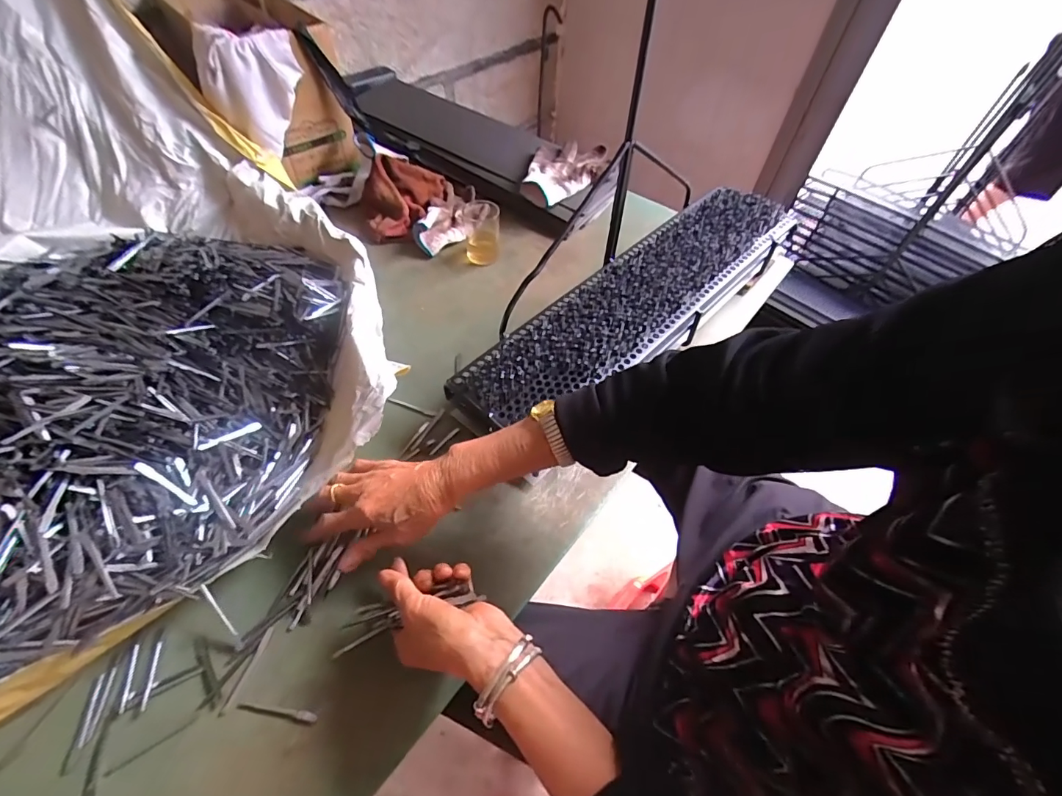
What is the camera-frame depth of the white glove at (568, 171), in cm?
84.4
